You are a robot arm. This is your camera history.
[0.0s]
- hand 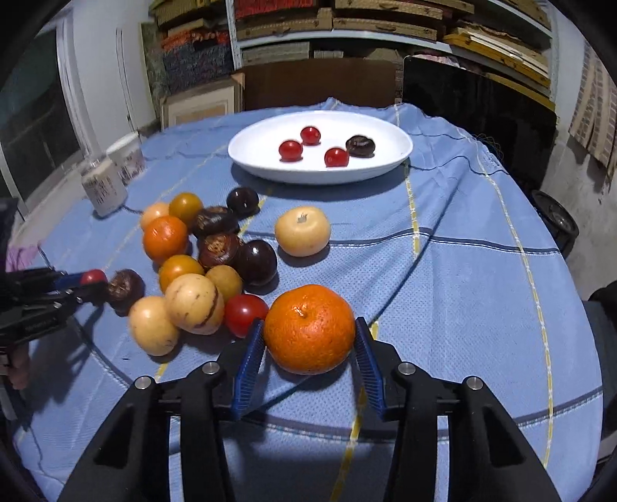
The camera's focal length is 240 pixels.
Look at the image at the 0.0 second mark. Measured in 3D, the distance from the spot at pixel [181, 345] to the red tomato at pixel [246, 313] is 0.064 m.
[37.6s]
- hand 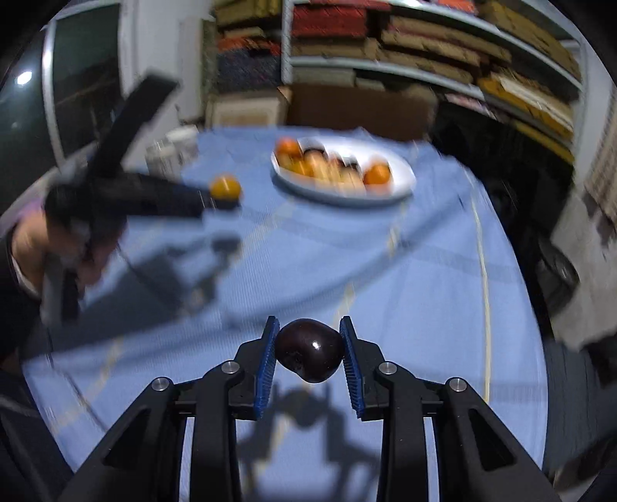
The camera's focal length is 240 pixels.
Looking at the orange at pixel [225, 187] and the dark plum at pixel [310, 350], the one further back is the orange.
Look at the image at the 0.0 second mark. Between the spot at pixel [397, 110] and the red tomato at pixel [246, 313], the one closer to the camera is the red tomato at pixel [246, 313].
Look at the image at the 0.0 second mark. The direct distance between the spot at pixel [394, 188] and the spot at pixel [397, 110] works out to 0.336 m.
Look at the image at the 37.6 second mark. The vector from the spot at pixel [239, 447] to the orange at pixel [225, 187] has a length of 0.227 m.
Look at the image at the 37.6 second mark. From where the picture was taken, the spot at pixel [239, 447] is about 0.124 m away.
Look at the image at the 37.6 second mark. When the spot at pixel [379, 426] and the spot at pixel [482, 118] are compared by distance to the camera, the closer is the spot at pixel [379, 426].
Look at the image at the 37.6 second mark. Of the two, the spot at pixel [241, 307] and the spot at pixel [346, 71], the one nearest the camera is the spot at pixel [241, 307].
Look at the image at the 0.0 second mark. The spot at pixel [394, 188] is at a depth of 0.256 m.
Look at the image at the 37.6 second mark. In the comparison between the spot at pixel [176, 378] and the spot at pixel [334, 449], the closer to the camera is the spot at pixel [334, 449].
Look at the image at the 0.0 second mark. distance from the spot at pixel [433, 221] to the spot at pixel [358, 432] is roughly 0.174 m
